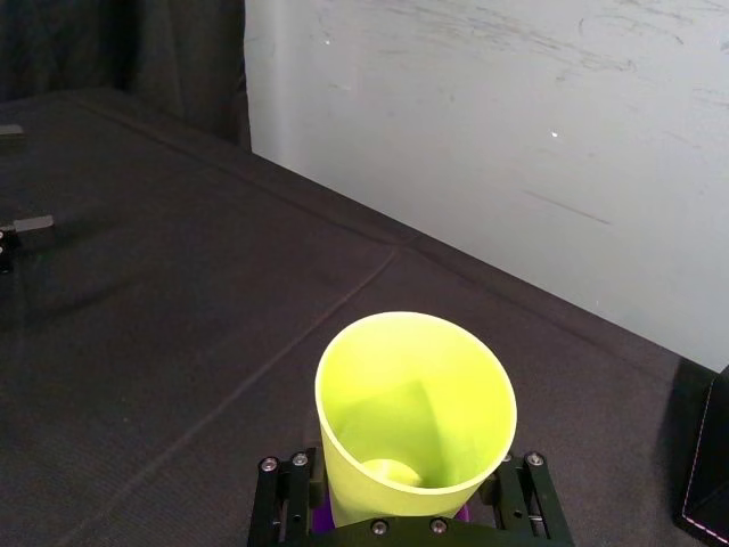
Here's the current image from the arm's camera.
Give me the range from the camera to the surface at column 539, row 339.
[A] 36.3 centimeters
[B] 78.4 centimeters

[A] 36.3 centimeters

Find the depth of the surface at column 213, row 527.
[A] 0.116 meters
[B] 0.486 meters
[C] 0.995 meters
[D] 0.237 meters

[D] 0.237 meters

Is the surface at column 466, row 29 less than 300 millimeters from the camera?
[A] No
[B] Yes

[A] No

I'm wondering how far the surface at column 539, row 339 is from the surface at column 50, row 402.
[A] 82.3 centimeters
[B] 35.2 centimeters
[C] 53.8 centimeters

[B] 35.2 centimeters

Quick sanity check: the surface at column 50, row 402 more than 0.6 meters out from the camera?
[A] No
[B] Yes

[A] No

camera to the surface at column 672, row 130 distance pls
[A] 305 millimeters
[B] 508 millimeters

[B] 508 millimeters

